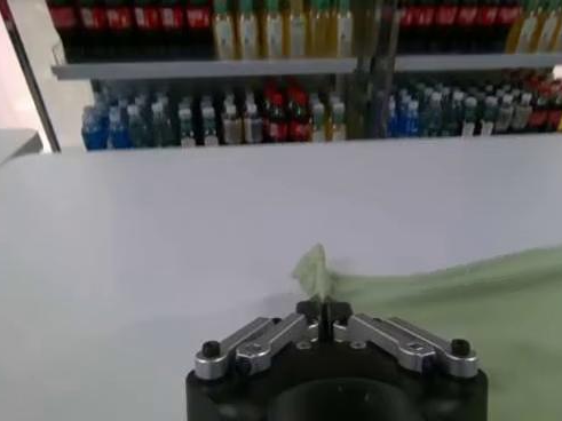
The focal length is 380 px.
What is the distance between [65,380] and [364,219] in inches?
9.46

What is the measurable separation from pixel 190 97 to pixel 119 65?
11.21 inches

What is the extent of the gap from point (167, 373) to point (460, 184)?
0.32 meters

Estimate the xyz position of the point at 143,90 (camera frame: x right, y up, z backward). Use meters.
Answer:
(-0.487, 0.424, -1.372)

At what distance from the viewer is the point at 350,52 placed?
1166mm

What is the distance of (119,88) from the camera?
4.630 feet

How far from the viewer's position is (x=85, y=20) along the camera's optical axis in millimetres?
1063

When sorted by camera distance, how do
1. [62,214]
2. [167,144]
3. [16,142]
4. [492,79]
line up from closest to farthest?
[62,214] → [16,142] → [167,144] → [492,79]

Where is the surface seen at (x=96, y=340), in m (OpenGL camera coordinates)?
(-0.109, -0.077, -0.228)

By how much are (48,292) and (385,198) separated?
280 millimetres

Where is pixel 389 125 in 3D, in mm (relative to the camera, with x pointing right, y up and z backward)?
(382, 297, -1307)

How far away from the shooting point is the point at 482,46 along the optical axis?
4.024ft

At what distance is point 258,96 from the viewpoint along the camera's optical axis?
1.33m

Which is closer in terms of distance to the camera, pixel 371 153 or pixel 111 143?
pixel 371 153

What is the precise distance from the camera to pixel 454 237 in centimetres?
30.5

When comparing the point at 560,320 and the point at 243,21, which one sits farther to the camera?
the point at 243,21

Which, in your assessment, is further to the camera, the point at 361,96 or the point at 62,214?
the point at 361,96

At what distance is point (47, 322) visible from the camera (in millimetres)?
239

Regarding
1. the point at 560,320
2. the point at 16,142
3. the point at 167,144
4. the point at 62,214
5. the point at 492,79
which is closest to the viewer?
the point at 560,320

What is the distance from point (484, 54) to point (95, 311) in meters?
1.36

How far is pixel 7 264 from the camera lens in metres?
0.28

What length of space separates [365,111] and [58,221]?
3.374 ft

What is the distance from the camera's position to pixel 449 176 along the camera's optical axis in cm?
38.8
